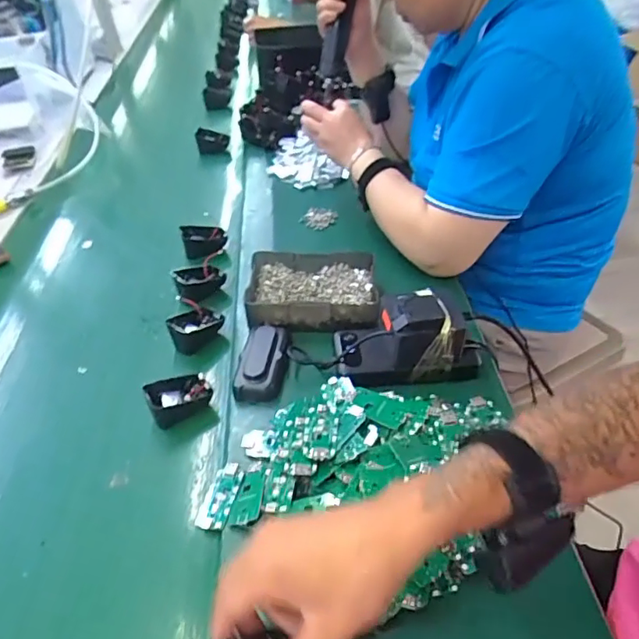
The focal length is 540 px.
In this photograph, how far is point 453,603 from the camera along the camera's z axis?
39.6cm

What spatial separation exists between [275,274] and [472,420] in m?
0.320

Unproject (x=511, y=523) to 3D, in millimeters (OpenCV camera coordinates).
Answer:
(121, 129, 333)

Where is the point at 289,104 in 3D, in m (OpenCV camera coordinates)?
(-0.066, -0.444, 1.166)

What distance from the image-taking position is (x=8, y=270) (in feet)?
2.794

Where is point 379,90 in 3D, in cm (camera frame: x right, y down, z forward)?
(9.3, -35.6, 88.2)

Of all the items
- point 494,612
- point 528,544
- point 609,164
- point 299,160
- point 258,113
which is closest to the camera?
point 528,544

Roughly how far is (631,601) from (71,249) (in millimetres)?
863

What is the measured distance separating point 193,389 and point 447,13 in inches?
22.35

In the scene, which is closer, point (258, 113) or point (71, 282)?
point (71, 282)

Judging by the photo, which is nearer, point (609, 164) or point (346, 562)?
point (346, 562)

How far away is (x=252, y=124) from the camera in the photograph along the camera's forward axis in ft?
3.633

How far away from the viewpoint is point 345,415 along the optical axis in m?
0.512

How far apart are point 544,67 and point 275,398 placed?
1.509ft

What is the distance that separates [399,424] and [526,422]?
164 millimetres

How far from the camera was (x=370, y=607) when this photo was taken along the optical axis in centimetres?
29.0

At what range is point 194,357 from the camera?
653mm

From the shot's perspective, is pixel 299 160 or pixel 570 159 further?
pixel 299 160

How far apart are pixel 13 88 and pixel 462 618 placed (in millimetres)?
1350

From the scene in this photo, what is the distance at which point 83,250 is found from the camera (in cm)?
86.5

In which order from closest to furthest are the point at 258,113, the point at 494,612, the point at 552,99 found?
the point at 494,612
the point at 552,99
the point at 258,113

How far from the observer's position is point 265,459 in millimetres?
499

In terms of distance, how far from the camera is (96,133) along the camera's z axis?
1191 mm
